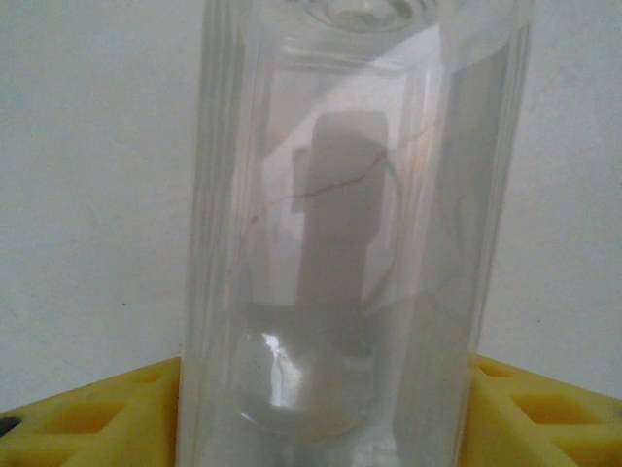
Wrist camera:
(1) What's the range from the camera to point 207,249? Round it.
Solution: 0.12 m
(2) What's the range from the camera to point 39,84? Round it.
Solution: 0.12 m
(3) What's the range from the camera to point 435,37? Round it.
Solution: 0.12 m
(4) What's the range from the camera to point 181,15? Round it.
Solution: 0.12 m
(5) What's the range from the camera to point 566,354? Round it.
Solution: 0.12 m
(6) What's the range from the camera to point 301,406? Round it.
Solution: 0.13 m
